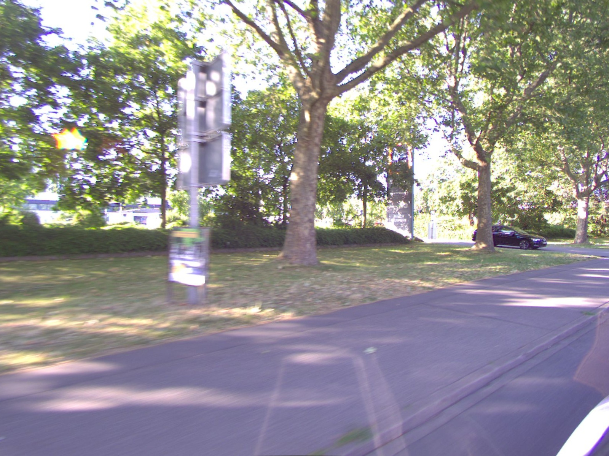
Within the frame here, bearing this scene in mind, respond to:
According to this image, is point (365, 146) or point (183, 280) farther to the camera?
point (365, 146)

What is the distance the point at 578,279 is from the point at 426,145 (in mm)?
16701

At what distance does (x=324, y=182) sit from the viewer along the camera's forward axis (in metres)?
23.9

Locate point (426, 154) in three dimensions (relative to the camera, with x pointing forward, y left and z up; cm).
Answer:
(2583, -834, 481)

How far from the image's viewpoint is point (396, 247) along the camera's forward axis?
69.4ft

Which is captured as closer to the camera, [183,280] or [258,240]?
[183,280]

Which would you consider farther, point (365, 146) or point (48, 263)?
point (365, 146)

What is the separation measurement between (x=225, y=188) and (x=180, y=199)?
18.6 meters

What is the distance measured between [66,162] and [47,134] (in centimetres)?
132

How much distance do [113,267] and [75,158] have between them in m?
10.1

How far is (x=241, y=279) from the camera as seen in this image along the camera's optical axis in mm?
8695

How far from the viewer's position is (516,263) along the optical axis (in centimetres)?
1380

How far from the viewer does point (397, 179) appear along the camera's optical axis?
25.9 m

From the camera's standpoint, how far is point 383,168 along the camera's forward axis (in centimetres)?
2653

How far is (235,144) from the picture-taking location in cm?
2143

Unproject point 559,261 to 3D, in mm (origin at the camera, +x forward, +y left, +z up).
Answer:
(15017, -10060, -1271)

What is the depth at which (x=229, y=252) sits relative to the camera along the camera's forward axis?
56.3 ft

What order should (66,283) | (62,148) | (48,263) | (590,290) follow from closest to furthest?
(66,283) < (590,290) < (48,263) < (62,148)

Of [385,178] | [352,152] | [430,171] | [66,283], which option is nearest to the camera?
[66,283]

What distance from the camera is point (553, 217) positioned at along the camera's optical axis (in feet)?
175

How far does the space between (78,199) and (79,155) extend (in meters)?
1.79

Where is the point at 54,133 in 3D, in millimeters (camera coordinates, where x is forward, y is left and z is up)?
(16865, 11266, 4093)

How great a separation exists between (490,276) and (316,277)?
5128 millimetres
